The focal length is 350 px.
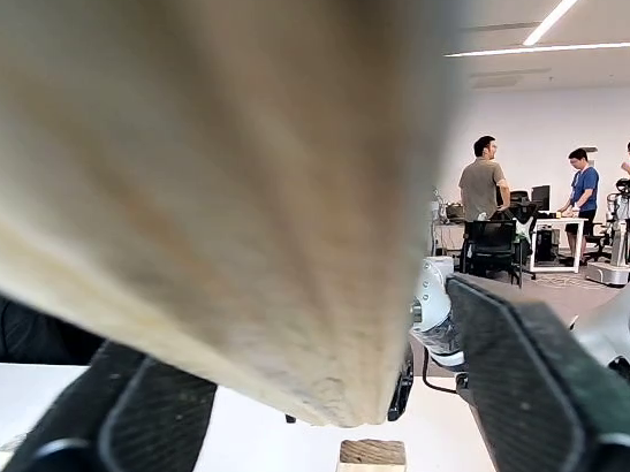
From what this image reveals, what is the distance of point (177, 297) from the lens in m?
0.047

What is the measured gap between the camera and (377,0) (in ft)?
0.220

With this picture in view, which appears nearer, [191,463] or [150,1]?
[150,1]

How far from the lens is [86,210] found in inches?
1.55

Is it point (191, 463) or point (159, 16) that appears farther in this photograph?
point (191, 463)

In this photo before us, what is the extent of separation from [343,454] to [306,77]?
183 mm

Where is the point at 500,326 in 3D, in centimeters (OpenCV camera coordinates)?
(3.6, 1.8, 6.5)

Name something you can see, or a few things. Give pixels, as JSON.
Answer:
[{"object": "dark monitor", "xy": [541, 197]}, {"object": "black office chair", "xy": [492, 248]}]

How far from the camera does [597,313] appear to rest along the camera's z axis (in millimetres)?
249

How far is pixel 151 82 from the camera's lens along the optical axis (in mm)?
38

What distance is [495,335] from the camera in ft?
0.216

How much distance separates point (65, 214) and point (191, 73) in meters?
0.020

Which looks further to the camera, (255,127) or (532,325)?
(532,325)

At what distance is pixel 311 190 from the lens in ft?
0.130

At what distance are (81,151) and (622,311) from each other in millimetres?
309

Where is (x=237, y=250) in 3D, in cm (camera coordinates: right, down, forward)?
(-0.9, 0.2, 4.2)

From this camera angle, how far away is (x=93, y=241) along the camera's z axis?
4.1 centimetres
